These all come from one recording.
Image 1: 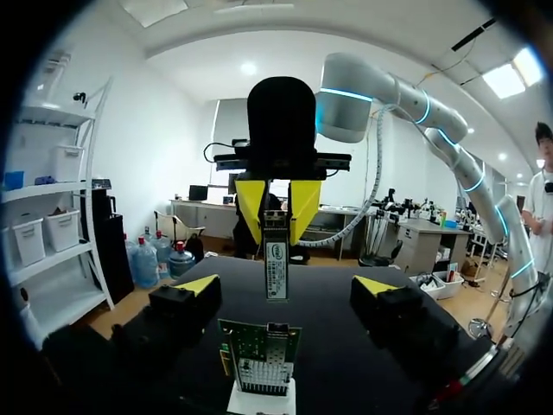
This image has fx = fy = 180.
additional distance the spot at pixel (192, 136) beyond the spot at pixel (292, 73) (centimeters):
76
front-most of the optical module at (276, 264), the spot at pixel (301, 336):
optical module at (276, 264)
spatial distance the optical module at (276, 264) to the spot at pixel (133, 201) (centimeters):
231
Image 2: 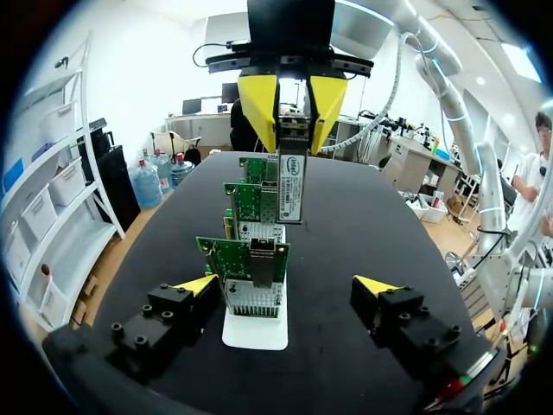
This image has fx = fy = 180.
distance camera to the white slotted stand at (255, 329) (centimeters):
19
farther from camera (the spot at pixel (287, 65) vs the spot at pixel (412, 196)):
spot at pixel (412, 196)
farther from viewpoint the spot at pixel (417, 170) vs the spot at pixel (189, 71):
spot at pixel (189, 71)
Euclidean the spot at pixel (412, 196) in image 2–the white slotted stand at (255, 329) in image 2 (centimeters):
216
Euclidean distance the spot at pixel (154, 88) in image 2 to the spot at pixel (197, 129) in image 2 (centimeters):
123
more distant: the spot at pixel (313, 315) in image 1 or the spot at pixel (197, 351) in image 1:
spot at pixel (313, 315) in image 1
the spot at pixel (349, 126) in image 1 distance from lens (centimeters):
28
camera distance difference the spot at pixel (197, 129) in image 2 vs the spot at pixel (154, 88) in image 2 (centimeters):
120
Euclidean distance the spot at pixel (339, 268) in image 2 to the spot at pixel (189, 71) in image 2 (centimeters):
353
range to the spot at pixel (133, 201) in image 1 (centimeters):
157
